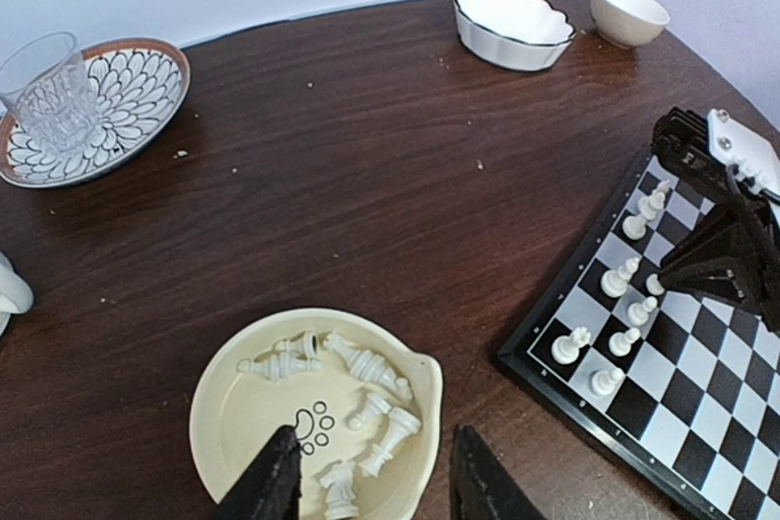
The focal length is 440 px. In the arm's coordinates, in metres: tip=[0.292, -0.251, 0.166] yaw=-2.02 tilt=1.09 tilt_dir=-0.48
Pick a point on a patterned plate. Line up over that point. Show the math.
Patterned plate: pixel (140, 77)
Spot straight below the gripper: (358, 483)
Offset right in the image ≈ -0.233 m
Offset up in the image ≈ 0.336 m
Image right, in the arm's axes = (cos(yaw), sin(yaw)) = (cos(-2.02), sin(-2.02)) = (-0.434, -0.901)
Image up, in the arm's axes = (-sin(yaw), cos(yaw)) = (0.901, -0.434)
Move = offset right × image right + offset up × image up = -0.233 × (-0.434, -0.901) + 0.336 × (0.901, -0.434) = (0.404, 0.064) m
Goal = tip + move = (0.292, -0.251) + (0.404, 0.064) = (0.696, -0.187) m
Length of the move = √(0.404² + 0.064²) = 0.409 m
Lined up before moving (within 0.02 m)? 0.409 ≥ 0.02, so no
